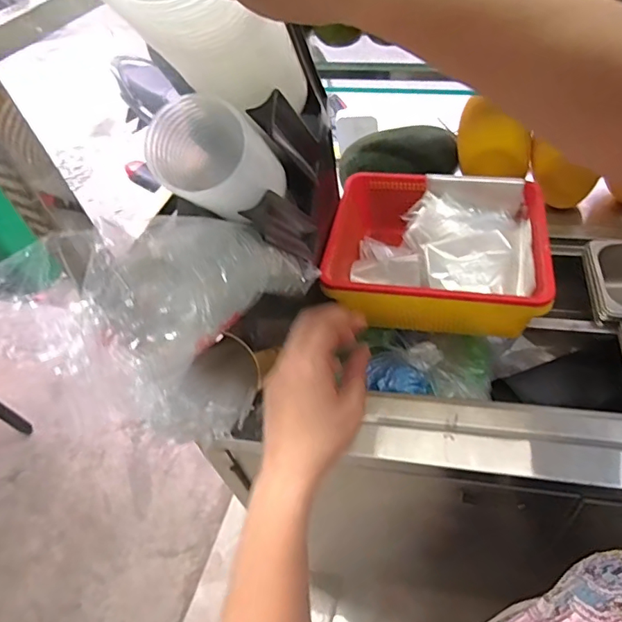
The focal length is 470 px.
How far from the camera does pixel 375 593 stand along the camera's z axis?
1255mm

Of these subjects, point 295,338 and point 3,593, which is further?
point 3,593

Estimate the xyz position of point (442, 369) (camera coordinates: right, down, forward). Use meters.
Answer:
(0.222, 0.096, 0.753)

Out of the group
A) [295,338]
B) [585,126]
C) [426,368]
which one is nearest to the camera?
[585,126]

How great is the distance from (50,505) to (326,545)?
90.4 cm

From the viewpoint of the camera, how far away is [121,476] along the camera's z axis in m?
1.650

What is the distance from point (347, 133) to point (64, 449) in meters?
1.383

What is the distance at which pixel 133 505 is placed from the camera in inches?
63.02

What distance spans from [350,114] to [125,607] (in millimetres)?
1399

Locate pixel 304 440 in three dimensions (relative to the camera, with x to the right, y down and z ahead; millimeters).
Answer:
(-1, 86, 324)

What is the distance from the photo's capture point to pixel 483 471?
1.956 ft

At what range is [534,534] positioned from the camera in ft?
3.641

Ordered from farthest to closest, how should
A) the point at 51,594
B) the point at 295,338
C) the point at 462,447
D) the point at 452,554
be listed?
the point at 51,594 → the point at 452,554 → the point at 462,447 → the point at 295,338

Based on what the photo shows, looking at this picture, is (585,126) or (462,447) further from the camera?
(462,447)

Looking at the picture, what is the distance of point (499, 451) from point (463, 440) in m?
0.050

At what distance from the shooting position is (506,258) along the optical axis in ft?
2.460

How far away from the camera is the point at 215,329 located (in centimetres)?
41.8

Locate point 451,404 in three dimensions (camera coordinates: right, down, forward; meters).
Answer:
(0.201, 0.130, 0.639)

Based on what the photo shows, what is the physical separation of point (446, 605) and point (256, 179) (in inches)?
47.69

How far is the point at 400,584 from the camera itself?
1249mm

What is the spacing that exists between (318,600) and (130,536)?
2.038 ft

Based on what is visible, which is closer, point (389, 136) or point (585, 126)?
point (585, 126)

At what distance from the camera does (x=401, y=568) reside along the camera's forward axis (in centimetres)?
125.7
